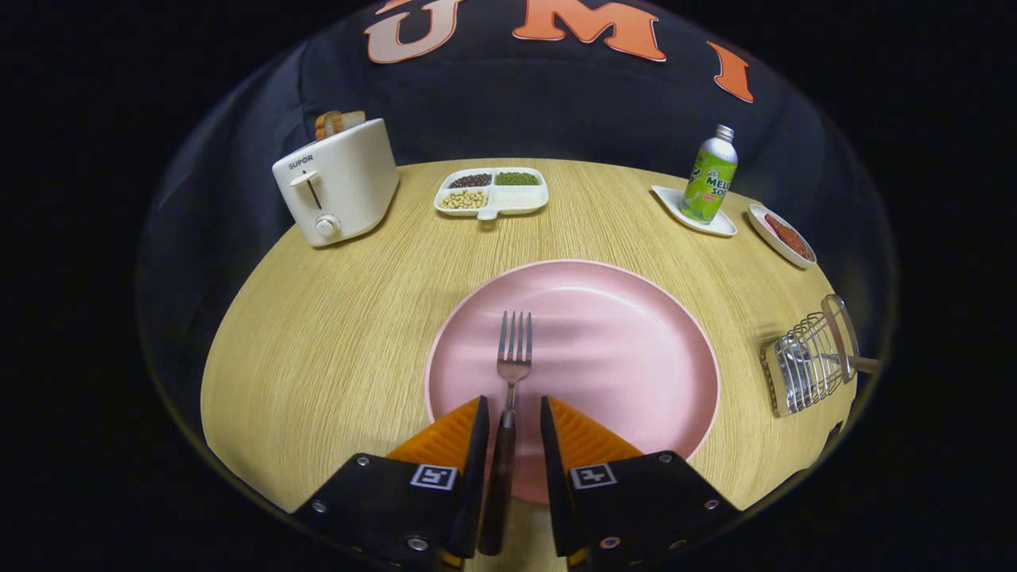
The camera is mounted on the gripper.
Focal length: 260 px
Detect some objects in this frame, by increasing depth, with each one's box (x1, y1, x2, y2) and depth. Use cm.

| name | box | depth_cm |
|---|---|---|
| fork with dark handle | [478, 311, 532, 555] | 17.7 |
| pink plate | [425, 260, 720, 504] | 19.0 |
| white toaster | [272, 118, 399, 246] | 22.1 |
| small white plate | [652, 185, 737, 237] | 31.6 |
| white divided tray | [433, 167, 549, 220] | 32.0 |

